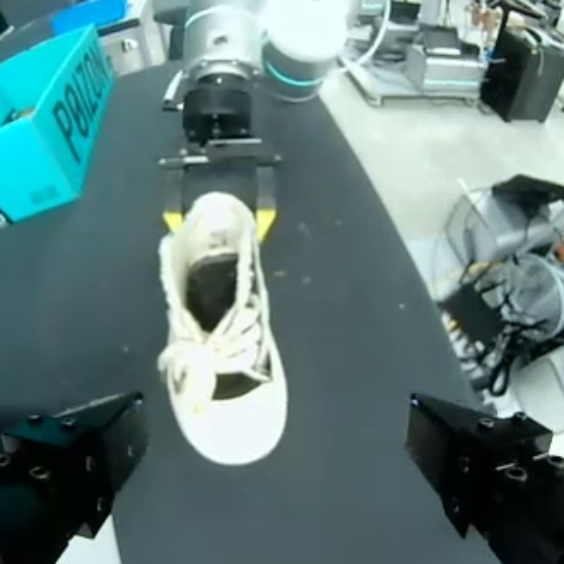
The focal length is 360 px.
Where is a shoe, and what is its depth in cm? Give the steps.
Position in the image: (221, 366)
Edge pixels: (169, 339), (268, 321)
Size in the image = √((268 - 169)² + (339 - 321)²) = 101 px
Actual size ≈ 7.6 cm
Distance = focal length · actual size / size in the image = 360 · 7.6 / 101 = 27.1 cm
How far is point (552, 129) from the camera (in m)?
1.806
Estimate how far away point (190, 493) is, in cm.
26.6
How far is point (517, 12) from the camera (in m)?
1.427
